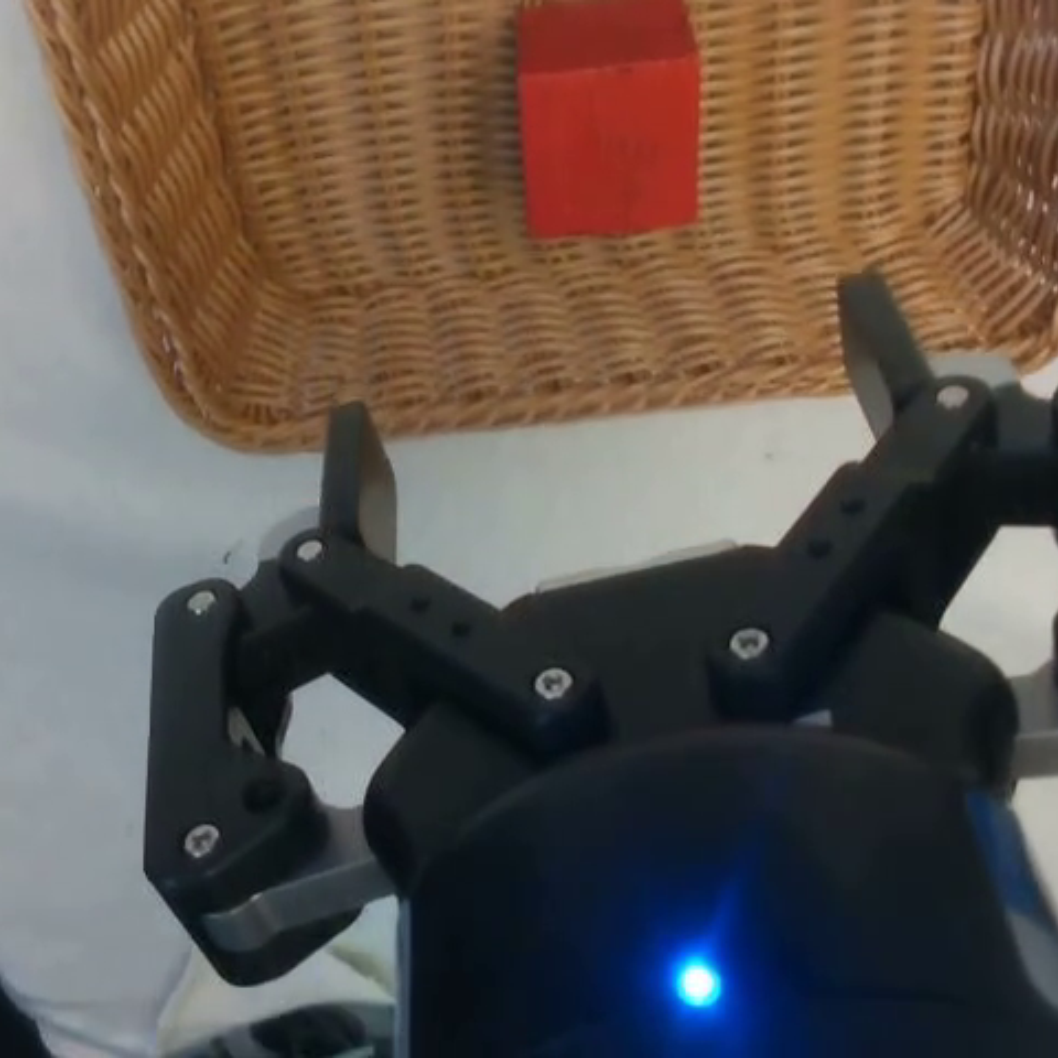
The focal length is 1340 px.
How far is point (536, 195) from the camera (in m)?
0.398
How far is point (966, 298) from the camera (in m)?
0.441
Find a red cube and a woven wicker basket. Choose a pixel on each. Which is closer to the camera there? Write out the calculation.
Red cube: pixel (607, 71), depth ≈ 36.9 cm
Woven wicker basket: pixel (303, 164), depth ≈ 44.0 cm
Comparison: 36.9 < 44.0
Closer: red cube
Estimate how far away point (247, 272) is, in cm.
45.9
